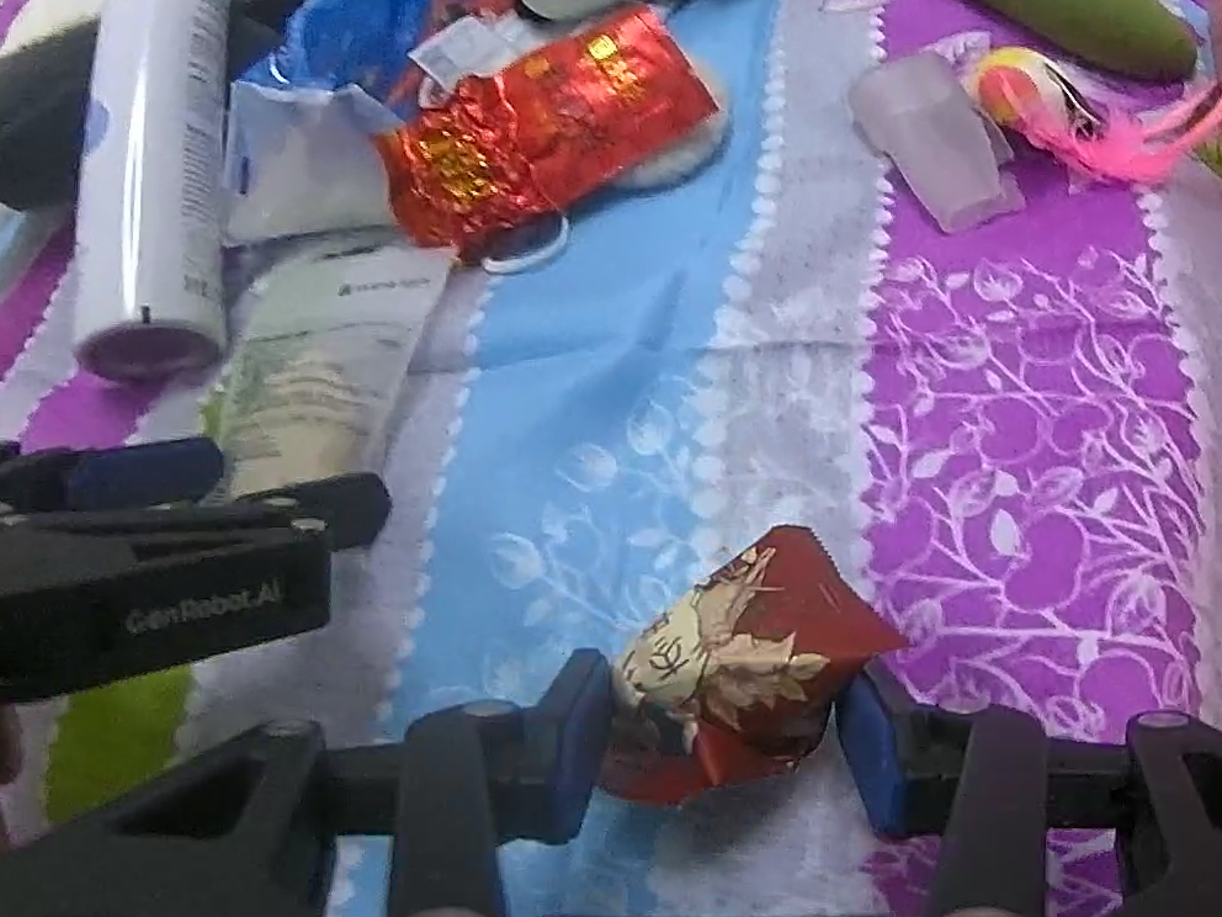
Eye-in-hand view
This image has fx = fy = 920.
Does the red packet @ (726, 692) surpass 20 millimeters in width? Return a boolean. true
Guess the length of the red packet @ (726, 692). 56 millimeters
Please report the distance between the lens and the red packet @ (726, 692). 146 millimeters
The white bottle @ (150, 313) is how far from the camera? 259 millimeters
